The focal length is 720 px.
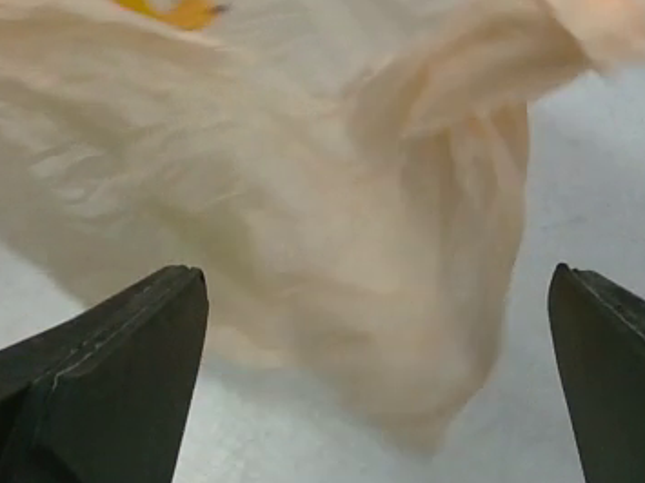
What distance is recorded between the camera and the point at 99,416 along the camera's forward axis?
100 millimetres

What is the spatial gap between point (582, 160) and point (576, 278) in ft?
0.948

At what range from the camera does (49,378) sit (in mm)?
89

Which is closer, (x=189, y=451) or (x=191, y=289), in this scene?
(x=191, y=289)

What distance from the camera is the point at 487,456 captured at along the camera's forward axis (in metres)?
0.371

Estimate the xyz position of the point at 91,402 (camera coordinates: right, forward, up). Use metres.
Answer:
(-0.030, 0.097, -0.021)

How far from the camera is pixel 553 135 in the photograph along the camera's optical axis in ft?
1.303

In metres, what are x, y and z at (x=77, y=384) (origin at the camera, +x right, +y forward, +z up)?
(-0.030, 0.092, -0.017)

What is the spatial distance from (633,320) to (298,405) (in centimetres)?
29.2

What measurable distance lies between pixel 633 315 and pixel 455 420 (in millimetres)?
279

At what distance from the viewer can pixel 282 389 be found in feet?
1.258

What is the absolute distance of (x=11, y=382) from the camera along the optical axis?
88 mm

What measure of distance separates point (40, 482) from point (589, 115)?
14.86 inches

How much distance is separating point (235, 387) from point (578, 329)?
28.1 cm

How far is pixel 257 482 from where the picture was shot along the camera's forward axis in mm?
377

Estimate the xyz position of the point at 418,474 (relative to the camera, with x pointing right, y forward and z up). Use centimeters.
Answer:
(5.0, 37.2, -11.9)

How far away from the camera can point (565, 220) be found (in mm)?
389

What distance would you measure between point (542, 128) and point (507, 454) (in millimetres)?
179

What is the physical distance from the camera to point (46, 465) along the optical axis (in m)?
0.085
